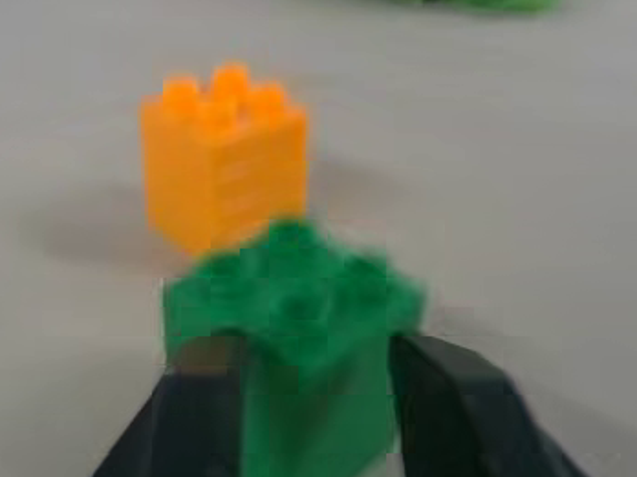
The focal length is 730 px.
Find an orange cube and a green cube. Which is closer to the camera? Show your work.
Orange cube: pixel (224, 163), depth ≈ 17.4 cm
Green cube: pixel (297, 362), depth ≈ 10.5 cm
Comparison: 10.5 < 17.4
Closer to the camera: green cube
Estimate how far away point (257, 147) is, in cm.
17.8
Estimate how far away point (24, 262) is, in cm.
19.5
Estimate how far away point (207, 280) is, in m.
0.120
